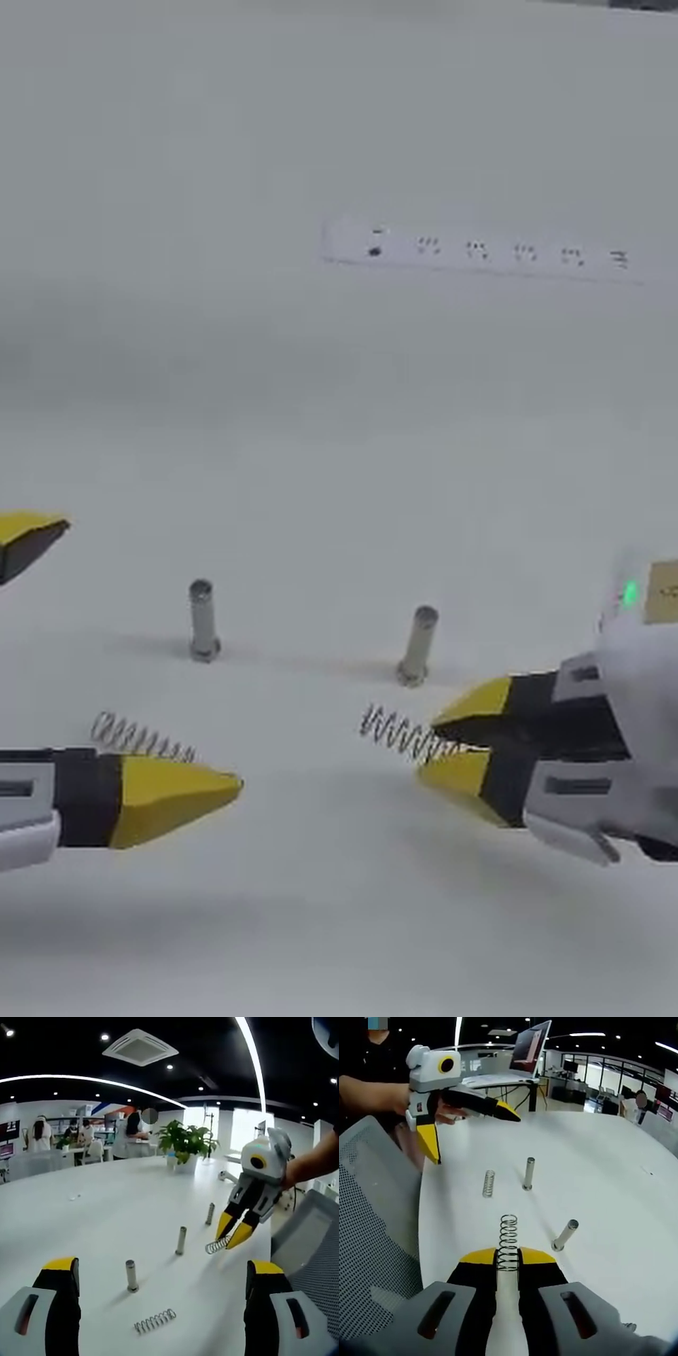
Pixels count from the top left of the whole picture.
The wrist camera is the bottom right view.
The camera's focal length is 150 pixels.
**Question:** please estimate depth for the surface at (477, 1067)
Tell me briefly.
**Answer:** Relative to the camera, the surface at (477, 1067) sits at a depth of 369.4 centimeters.

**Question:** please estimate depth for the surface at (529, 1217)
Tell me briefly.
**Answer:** Relative to the camera, the surface at (529, 1217) sits at a depth of 21.2 centimeters.

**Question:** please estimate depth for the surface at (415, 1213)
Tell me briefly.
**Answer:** Relative to the camera, the surface at (415, 1213) sits at a depth of 22.0 centimeters.

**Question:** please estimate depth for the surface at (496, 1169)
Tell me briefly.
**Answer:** Relative to the camera, the surface at (496, 1169) sits at a depth of 29.0 centimeters.

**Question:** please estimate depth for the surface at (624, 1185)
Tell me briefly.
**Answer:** Relative to the camera, the surface at (624, 1185) sits at a depth of 26.6 centimeters.

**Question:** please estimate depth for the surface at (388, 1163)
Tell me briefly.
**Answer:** Relative to the camera, the surface at (388, 1163) sits at a depth of 19.5 centimeters.

